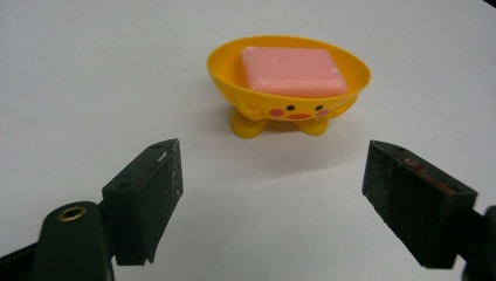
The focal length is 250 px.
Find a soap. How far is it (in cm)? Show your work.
Pixel: (295, 73)
Endpoints: (242, 70), (341, 74)
Span in the image = √((341 - 242)² + (74 - 70)²) = 99 px
Physical span ≈ 7.5 cm
Distance = focal length × physical span / span in the image = 250 × 7.5 / 99 = 18.9 cm
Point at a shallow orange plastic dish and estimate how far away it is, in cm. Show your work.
Pixel: (309, 112)
Endpoints: (216, 88), (368, 82)
Span in the image = √((368 - 216)² + (88 - 82)²) = 152 px
Physical span ≈ 11.7 cm
Distance = focal length × physical span / span in the image = 250 × 11.7 / 152 = 19.2 cm
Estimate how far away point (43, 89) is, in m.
0.213
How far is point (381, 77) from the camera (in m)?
0.297
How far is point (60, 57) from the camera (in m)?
0.237
